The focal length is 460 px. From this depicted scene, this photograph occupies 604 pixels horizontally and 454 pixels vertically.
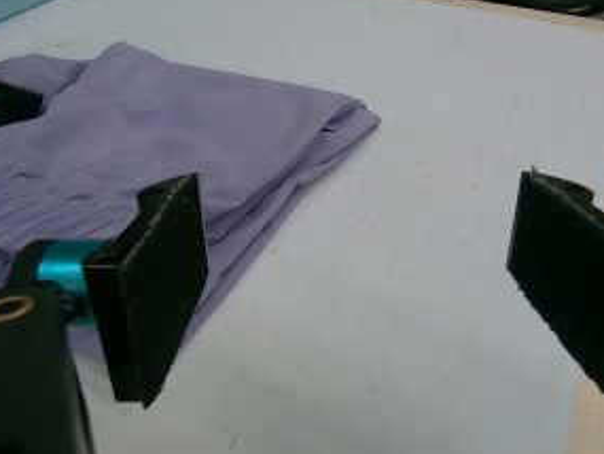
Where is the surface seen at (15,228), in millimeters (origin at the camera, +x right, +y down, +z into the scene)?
(-122, 0, 201)

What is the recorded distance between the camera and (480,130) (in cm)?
27.8

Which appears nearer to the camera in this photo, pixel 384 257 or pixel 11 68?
pixel 384 257

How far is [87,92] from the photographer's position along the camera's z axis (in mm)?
302

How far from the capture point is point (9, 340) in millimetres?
63

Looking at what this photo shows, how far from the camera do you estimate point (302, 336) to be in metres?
0.188

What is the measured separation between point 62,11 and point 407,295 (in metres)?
0.444

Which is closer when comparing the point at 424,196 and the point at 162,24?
the point at 424,196

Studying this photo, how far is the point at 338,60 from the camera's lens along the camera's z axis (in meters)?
0.350

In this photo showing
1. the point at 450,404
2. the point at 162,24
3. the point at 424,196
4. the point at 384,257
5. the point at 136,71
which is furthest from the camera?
the point at 162,24

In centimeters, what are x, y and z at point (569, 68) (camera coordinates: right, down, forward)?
(19.3, -11.4, 32.3)

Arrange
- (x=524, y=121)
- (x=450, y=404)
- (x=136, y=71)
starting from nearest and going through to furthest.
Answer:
1. (x=450, y=404)
2. (x=524, y=121)
3. (x=136, y=71)

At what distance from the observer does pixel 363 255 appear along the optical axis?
0.708ft

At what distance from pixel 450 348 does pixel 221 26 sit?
34.3 cm

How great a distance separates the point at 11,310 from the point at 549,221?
3.91 inches

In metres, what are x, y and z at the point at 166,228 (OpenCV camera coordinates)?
(-0.026, 0.000, 0.092)

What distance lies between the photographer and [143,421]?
6.63 inches

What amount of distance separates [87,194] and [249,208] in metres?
0.077

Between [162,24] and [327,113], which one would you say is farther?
[162,24]

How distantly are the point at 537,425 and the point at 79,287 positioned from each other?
0.508ft

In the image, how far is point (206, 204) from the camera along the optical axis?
0.213 metres

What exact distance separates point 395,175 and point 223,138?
99mm

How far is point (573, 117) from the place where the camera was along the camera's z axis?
282 mm
